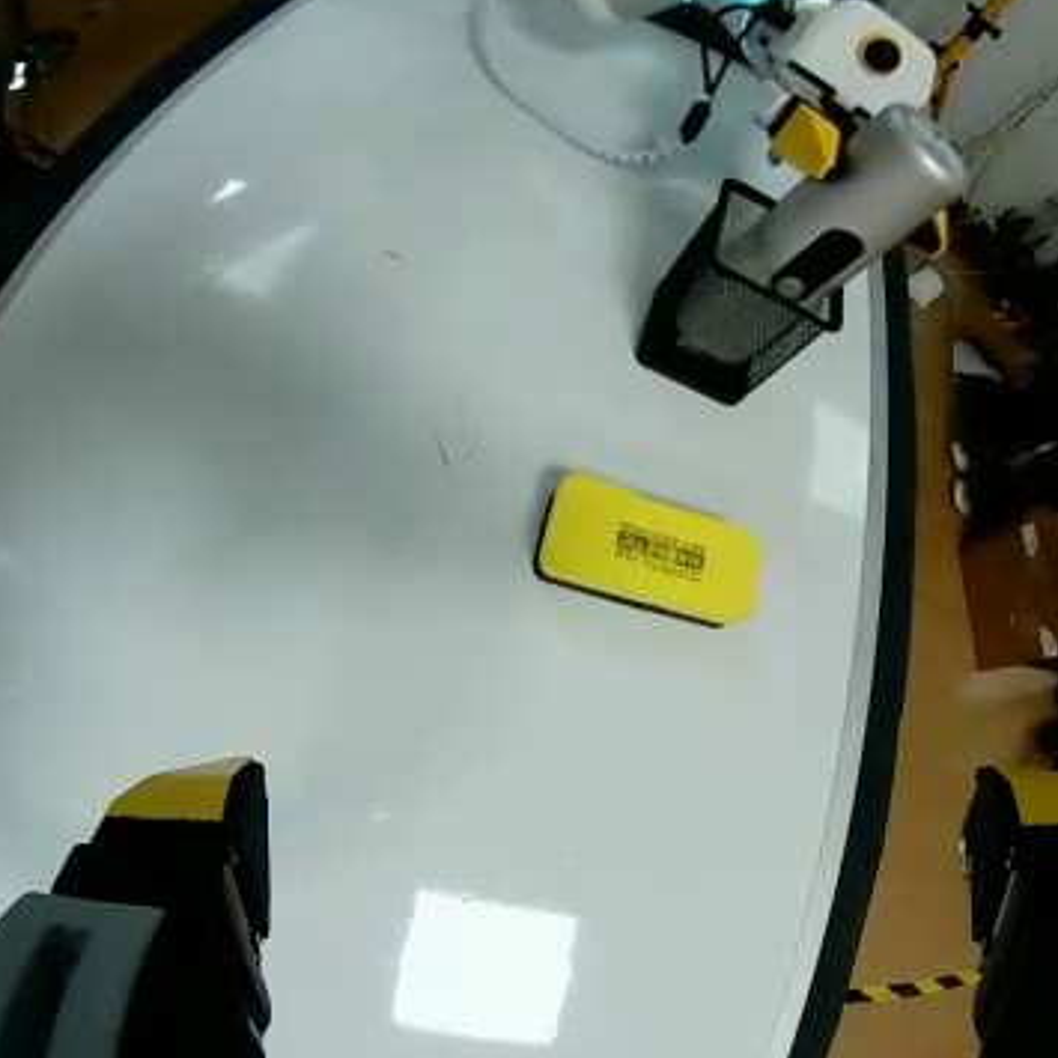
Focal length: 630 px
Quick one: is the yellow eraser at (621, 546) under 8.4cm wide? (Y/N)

Y.

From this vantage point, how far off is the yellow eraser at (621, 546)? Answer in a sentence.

The yellow eraser at (621, 546) appears at a camera distance of 29.5cm.

